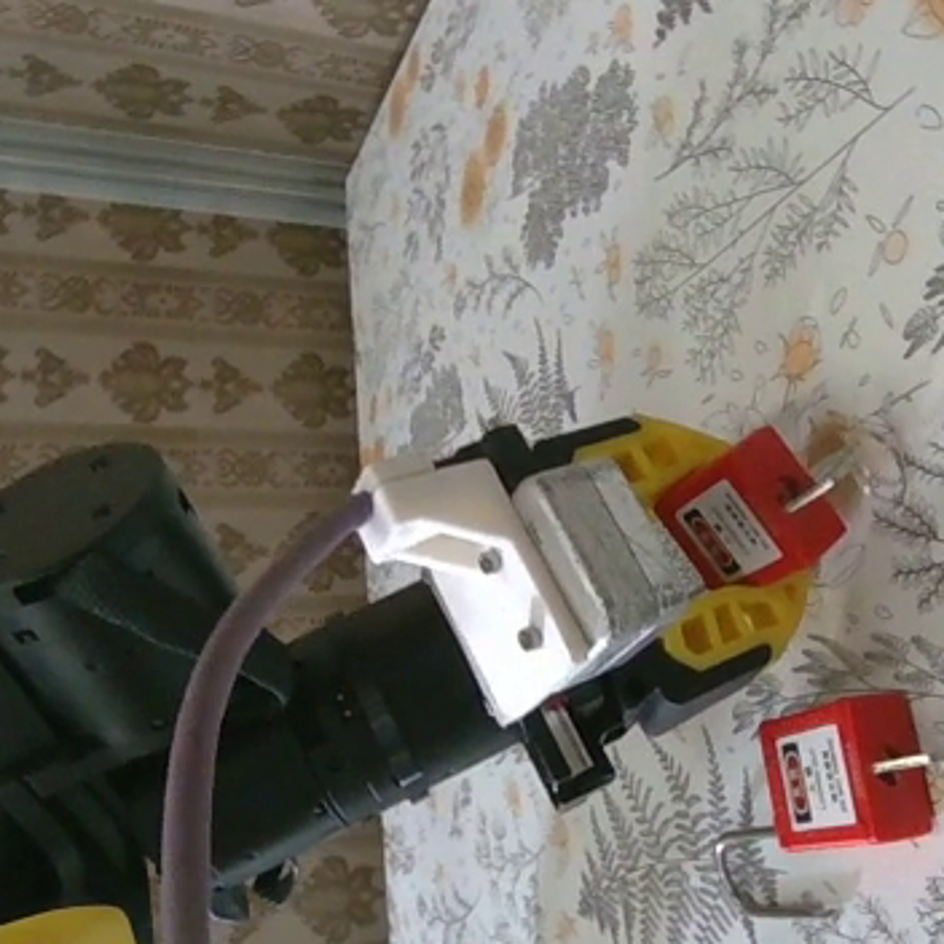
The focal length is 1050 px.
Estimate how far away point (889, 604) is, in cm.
29.4
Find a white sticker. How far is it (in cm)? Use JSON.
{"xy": [720, 524], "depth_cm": 29.6}
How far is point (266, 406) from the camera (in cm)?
88.9
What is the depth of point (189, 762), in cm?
18.3
